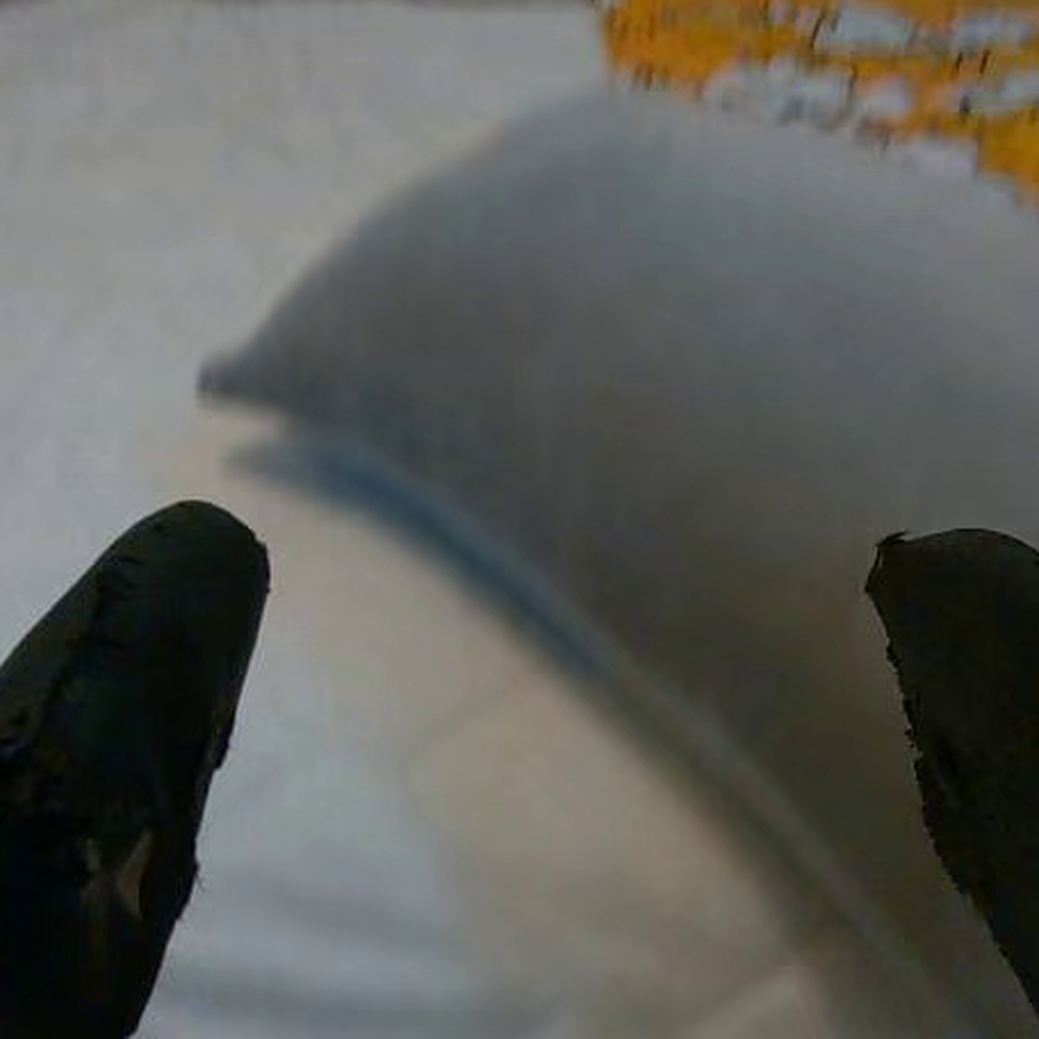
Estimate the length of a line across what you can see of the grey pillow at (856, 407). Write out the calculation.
Real size ≈ 17.5 cm
Edges: (639, 673), (1018, 209)
Apparent size = √((1018 − 639)² + (673 − 209)²) = 599 px
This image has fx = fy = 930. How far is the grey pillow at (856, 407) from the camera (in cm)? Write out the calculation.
Distance = focal length × real size ÷ apparent size = 930 × 17.5 ÷ 599 = 27.2 cm
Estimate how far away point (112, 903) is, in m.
0.063
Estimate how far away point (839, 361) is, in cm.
23.4
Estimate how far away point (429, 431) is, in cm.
30.4
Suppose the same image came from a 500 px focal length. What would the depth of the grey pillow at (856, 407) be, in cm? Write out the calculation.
Distance = focal length × real size ÷ apparent size = 500 × 17.5 ÷ 599 = 14.6 cm
